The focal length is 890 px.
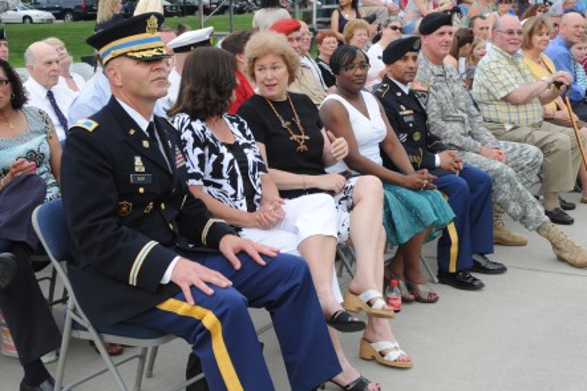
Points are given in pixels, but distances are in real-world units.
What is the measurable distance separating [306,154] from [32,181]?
1483 millimetres

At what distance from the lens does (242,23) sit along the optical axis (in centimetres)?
2650

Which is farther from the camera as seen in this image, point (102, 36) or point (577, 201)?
point (577, 201)

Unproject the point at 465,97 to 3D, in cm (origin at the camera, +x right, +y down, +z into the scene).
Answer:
(129, -73, 662)

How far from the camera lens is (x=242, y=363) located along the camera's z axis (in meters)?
3.26

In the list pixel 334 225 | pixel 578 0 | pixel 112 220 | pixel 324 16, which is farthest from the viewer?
pixel 578 0

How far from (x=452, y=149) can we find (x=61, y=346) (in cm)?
345

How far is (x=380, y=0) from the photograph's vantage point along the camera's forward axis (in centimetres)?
1516

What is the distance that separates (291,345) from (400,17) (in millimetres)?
11534

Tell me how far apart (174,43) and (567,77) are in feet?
10.7

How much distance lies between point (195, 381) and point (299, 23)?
392 cm

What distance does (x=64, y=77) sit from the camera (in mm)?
6846

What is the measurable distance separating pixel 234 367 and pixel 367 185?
5.97 feet

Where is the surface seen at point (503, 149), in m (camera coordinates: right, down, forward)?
(1.64, -0.36, 6.90)

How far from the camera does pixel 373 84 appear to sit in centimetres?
779

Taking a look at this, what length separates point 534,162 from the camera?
687cm

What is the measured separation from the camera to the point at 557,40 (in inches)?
333

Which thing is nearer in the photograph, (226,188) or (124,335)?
(124,335)

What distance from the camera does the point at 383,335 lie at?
449 centimetres

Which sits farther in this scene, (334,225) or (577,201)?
(577,201)

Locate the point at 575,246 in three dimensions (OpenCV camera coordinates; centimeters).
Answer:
(195, 35, 612)

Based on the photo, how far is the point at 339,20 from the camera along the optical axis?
40.9 ft

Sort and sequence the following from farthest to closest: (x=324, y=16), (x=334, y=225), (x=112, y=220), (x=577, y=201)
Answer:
(x=324, y=16)
(x=577, y=201)
(x=334, y=225)
(x=112, y=220)
